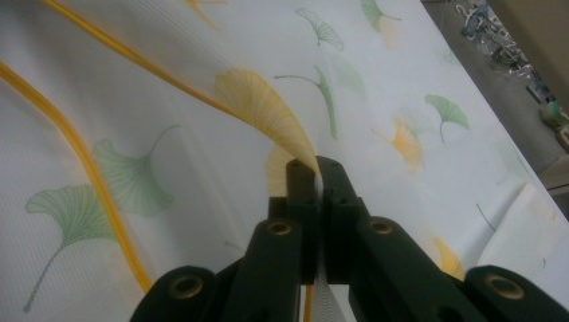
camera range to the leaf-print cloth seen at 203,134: 18.9 centimeters
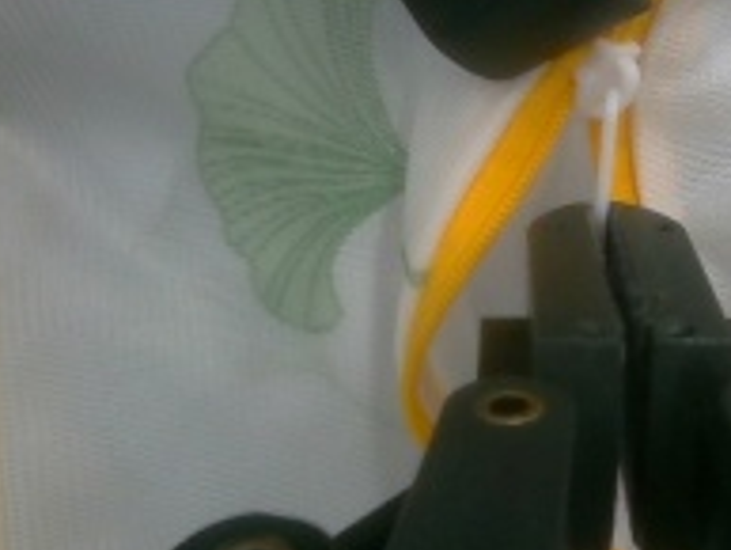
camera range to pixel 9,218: 18.5 centimeters
